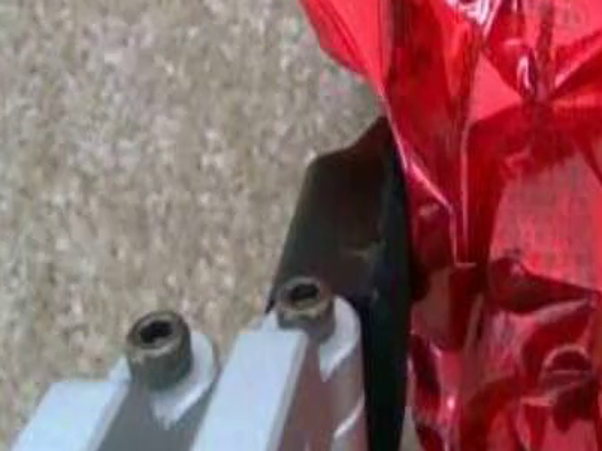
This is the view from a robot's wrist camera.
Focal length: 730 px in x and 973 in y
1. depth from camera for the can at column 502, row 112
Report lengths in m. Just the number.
0.102
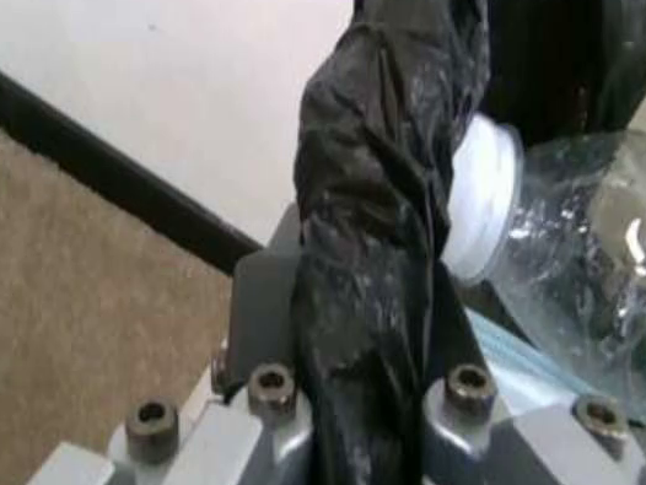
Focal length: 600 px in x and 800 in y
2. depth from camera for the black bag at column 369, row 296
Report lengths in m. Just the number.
0.097
